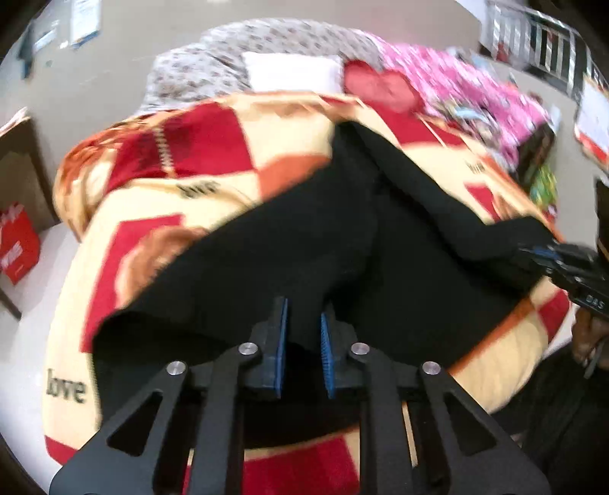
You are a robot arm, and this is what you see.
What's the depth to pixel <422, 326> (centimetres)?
About 14.2 centimetres.
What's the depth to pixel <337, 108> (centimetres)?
About 34.9 centimetres.
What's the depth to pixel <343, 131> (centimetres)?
About 26.9 centimetres.
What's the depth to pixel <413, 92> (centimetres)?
About 84.4 centimetres.
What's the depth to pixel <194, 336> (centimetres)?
About 11.8 centimetres.
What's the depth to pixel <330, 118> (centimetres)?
About 34.0 centimetres.
